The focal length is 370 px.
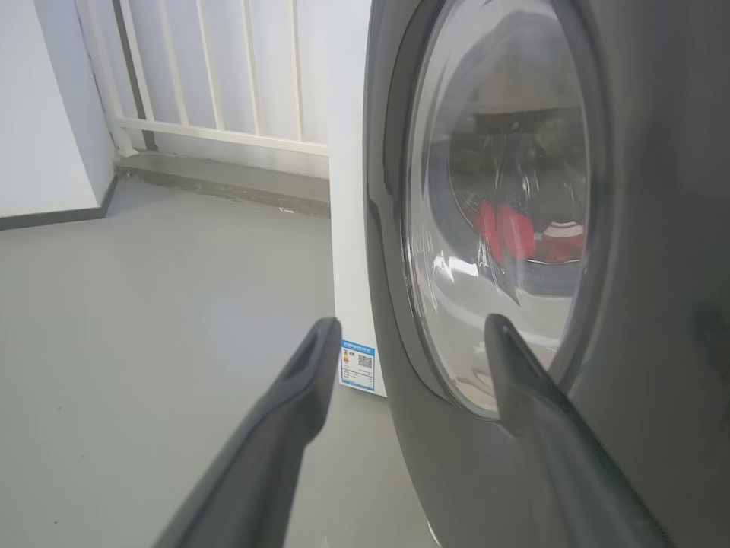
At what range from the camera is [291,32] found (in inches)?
46.50

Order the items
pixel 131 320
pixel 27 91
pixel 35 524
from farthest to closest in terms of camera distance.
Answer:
pixel 27 91
pixel 131 320
pixel 35 524

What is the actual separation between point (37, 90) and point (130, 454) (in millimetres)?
1098

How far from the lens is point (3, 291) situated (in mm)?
860

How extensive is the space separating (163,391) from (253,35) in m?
1.094

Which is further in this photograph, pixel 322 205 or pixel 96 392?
pixel 322 205

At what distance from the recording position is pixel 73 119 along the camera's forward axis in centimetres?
118.0

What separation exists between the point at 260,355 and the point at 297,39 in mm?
979

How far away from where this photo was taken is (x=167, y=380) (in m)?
0.671

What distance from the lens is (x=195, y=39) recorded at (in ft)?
4.195

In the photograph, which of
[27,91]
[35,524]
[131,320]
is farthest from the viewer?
[27,91]

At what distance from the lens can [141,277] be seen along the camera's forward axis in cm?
93.1

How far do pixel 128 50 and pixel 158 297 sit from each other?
100.1 centimetres

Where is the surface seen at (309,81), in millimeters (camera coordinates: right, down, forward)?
(-170, -607, 1228)

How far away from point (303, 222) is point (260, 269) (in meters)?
0.285

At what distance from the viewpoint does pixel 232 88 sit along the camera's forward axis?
1.322 m

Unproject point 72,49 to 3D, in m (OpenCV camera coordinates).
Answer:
(-0.893, -0.687, 1.238)

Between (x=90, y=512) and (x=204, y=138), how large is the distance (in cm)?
128.2

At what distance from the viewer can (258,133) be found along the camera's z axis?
4.483ft

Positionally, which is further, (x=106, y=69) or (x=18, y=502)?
(x=106, y=69)

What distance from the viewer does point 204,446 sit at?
0.567 meters

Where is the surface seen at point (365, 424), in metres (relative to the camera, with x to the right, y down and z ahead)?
(0.002, 0.250, 0.609)
